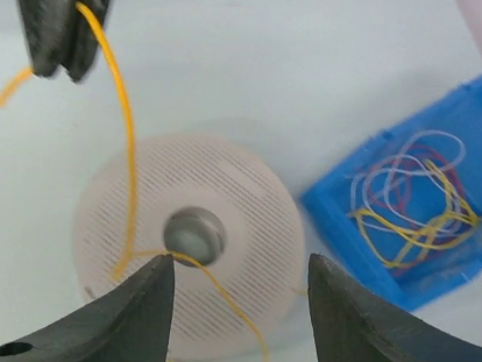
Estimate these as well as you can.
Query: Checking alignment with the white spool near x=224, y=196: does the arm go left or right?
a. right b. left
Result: b
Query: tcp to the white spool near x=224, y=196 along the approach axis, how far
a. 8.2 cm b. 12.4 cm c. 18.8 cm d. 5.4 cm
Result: c
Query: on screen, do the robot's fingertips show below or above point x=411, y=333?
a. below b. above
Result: b
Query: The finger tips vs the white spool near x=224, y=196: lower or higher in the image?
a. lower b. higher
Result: a
